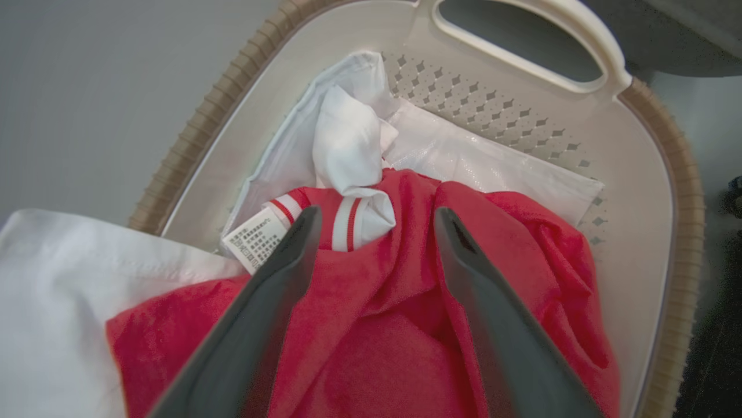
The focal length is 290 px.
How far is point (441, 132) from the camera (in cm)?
20.9
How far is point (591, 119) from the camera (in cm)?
15.6
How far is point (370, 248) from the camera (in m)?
0.153
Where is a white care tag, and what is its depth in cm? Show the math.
Position in the image: (251, 241)
Endpoints: (237, 257), (279, 220)
Size in the image = sqrt((279 - 237)^2 + (257 - 220)^2) = 56 px
Actual size: about 2.9 cm
Depth = focal length * actual size / size in the image = 290 * 2.9 / 56 = 15.0 cm
